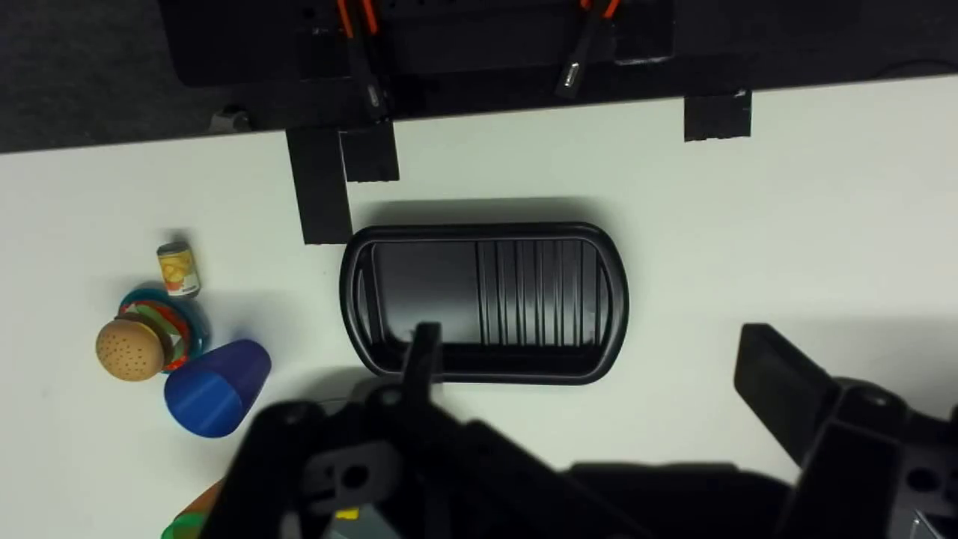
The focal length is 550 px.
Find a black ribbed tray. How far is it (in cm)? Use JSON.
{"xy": [420, 288], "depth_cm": 52.3}
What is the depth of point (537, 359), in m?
0.521
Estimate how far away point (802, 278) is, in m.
0.468
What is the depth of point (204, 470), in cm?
65.2
